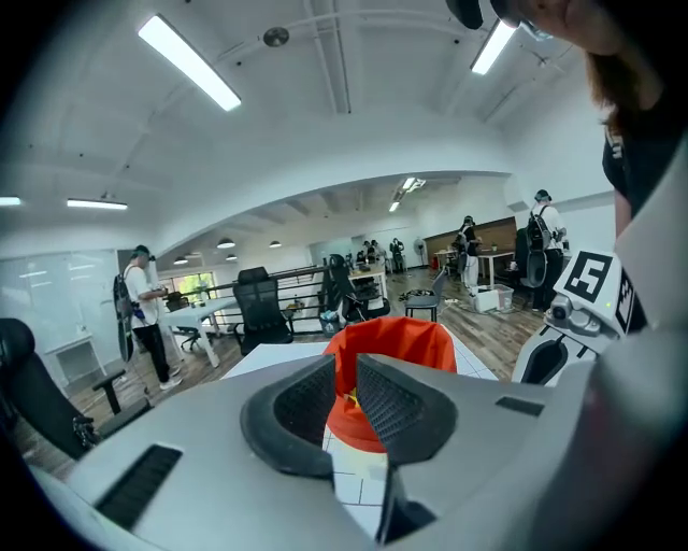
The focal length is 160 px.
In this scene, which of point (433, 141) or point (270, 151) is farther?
point (270, 151)

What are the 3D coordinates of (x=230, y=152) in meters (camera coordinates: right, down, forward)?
(-2.029, -2.161, 2.106)

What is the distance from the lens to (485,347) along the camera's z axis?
1299mm

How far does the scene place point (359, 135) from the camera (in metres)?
1.965

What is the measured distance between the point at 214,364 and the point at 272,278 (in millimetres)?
1459

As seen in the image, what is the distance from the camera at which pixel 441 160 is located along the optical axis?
1.900m

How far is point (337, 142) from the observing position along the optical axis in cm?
201.5

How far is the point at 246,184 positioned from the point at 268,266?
281.2 cm

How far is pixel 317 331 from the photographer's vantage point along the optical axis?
7.648 feet

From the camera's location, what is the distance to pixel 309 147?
6.758ft

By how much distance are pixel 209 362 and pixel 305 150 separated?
3.468 meters

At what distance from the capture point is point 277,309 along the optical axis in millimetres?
1746

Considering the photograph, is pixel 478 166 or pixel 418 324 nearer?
pixel 418 324

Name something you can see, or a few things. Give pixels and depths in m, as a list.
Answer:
- container (393,333): 0.253 m

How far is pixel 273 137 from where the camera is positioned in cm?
204.2

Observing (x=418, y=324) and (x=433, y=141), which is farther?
(x=433, y=141)

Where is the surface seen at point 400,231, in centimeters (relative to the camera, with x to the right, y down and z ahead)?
(170.8, -131.2, 479.4)

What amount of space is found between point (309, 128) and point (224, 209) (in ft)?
6.440
